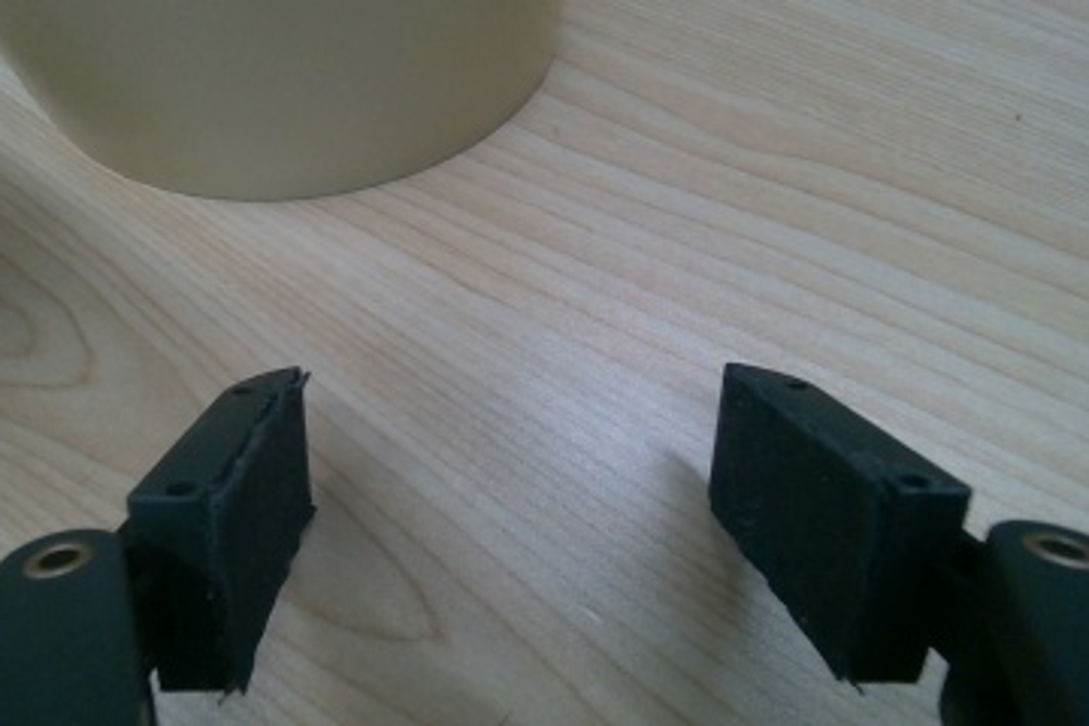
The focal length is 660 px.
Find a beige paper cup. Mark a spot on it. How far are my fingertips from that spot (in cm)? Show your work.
Where the fingertips would meet: pixel (507, 401), depth ≈ 11.2 cm
Beige paper cup: pixel (240, 98), depth ≈ 11.5 cm
Ahead = object depth − fingertip depth = 11.5 − 11.2 = 0.3 cm
Right of the fingertips ≈ -4.7 cm
Down from the fingertips ≈ -5.3 cm
Straight-line distance = √(ahead² + right² + down²) = √(0.3² + (-4.7)² + (-5.3)²) = 7.1 cm
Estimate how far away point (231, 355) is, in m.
0.119
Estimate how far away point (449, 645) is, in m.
0.094
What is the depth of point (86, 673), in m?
0.045
